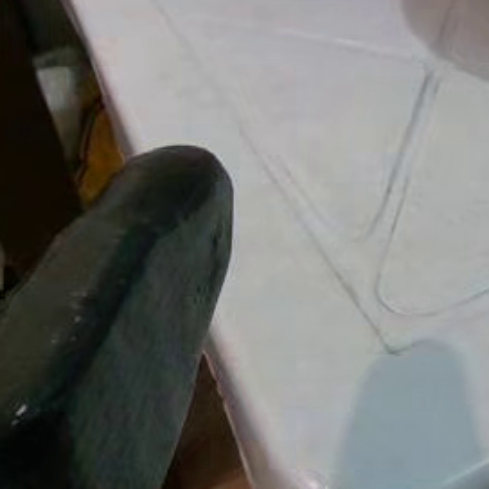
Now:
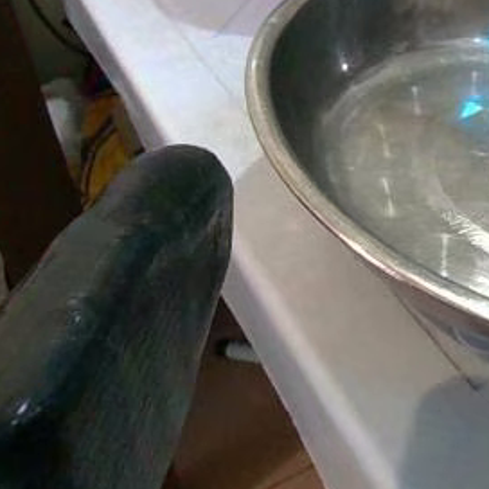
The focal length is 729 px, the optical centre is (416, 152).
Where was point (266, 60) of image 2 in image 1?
moved
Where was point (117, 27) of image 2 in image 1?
out of view
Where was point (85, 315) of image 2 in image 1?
on the gripper
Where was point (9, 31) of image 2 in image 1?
out of view
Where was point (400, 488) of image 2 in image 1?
[302, 462]
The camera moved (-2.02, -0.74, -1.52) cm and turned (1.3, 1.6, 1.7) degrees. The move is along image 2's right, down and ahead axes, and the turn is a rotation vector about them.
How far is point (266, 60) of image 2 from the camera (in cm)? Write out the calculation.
In image 1: it moved, so can't triangulate
Depth by eye: about 19.8 cm
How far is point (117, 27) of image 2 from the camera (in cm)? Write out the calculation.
In image 1: out of view, so can't triangulate
Depth by eye: about 32.6 cm
